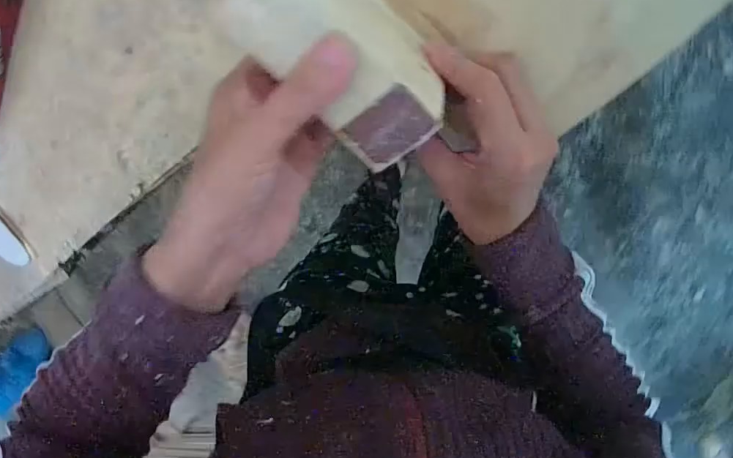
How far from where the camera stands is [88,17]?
32.3 centimetres

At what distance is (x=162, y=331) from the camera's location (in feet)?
0.656

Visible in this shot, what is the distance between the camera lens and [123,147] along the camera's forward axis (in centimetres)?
40.5

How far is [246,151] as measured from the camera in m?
0.179

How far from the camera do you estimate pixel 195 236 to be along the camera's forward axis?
0.627 feet

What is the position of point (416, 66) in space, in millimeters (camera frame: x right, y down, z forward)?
(28, -82, 223)

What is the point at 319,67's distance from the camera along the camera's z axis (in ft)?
0.570

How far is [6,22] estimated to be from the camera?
0.321m

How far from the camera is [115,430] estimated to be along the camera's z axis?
0.233m

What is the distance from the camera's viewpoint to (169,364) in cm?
21.5
